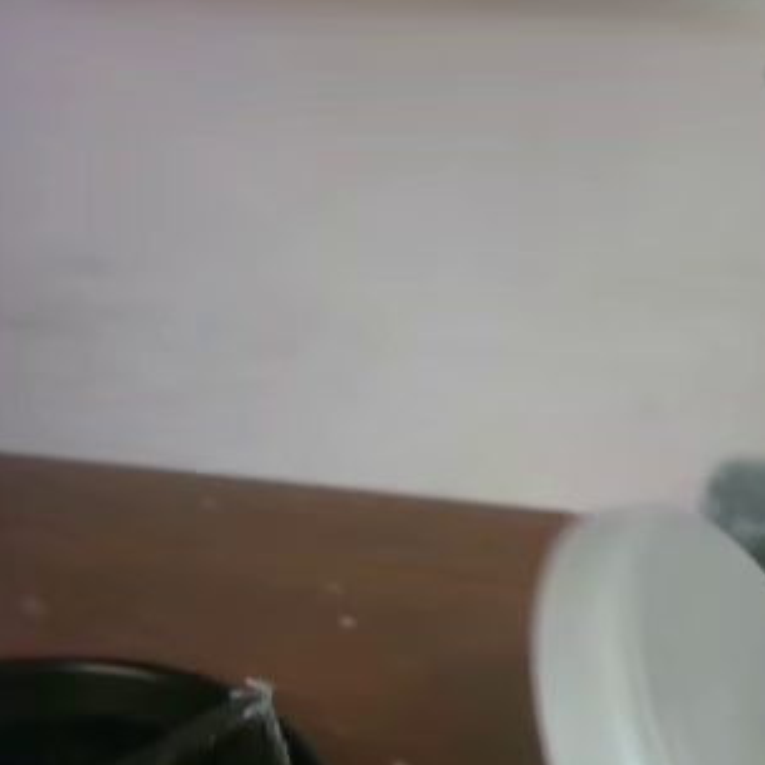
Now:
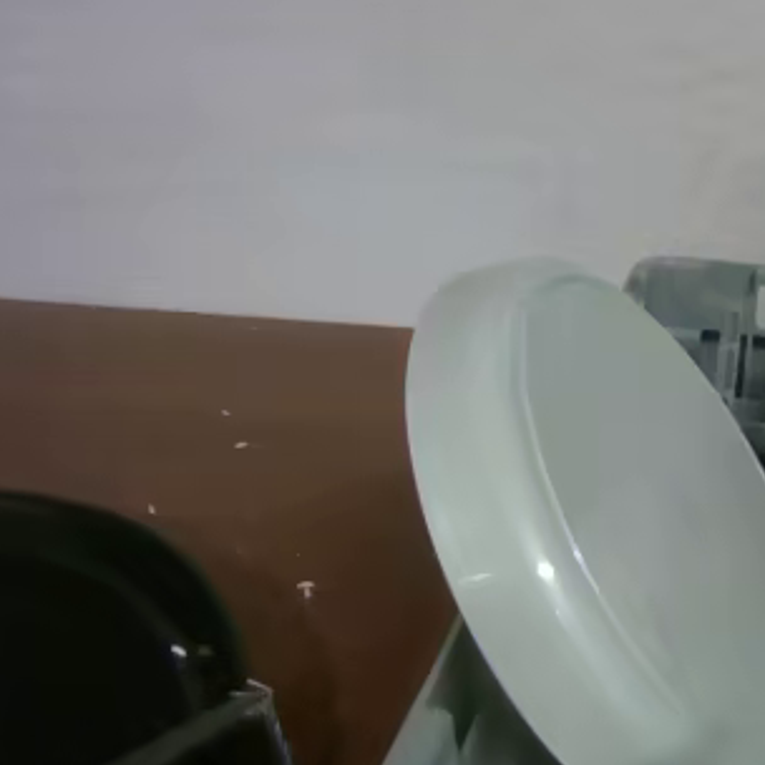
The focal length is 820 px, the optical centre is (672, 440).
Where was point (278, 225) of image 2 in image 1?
[391, 411]
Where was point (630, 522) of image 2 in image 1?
[724, 762]
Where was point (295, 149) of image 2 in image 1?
[414, 348]
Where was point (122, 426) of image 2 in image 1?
[243, 598]
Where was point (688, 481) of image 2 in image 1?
out of view
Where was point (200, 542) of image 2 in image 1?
[309, 720]
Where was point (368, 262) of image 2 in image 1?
[468, 446]
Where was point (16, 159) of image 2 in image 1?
[178, 352]
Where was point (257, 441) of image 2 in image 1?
[362, 618]
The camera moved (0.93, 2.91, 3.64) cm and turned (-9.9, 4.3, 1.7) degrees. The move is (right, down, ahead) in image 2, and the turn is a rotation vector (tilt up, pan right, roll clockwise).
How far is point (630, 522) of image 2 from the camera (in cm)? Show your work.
Match in image 1: (724, 762)
Lens distortion: small
With the camera's turn undone = (724, 762) rotated by (9.9, -4.3, -1.7) degrees = (668, 606)
Parallax in y = 606 - 522 = 84 px
Pixels from centre = 606 - 440 = 166 px
Depth = (focal length × move down - pixels from centre × move ahead) / parallax = (820 × 2.91 - 166 × 3.64) / 84 = (2386.2 - 604.24) / 84 = 1781.96 / 84 = 21.2 cm
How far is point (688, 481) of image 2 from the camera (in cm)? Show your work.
Match in image 1: out of view, so can't triangulate
Depth by eye ≈ 25.0 cm
